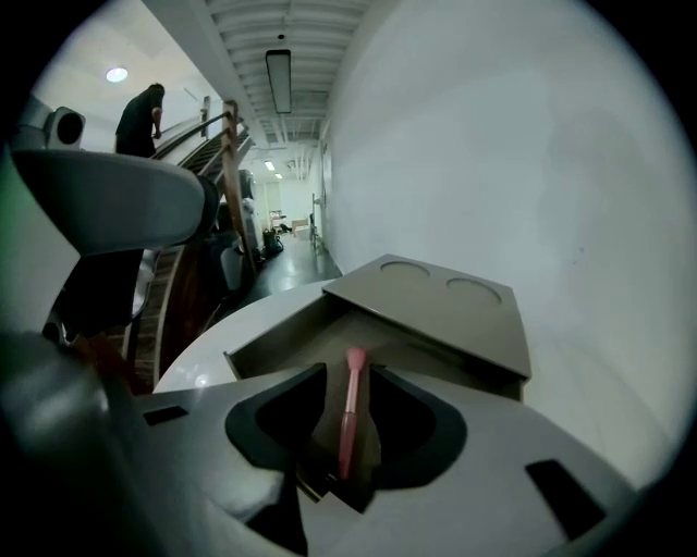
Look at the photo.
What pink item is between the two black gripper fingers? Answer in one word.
Brush
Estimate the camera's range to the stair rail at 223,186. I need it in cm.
148.5
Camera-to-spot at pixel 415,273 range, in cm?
24.5
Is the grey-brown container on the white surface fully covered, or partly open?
Partly open
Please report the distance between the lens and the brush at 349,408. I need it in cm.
10.6
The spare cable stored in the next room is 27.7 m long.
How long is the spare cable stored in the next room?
The spare cable is 27.7 m long.
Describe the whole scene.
A gripper with black fingers is at a pink brush, in front of a partly open grey-brown container on a rounded white surface. A plain white wall is on the right, and a hallway with ceiling lights stretches away behind. On the left, a person in dark clothes is by a curved staircase, with part of a robot nearer the camera.
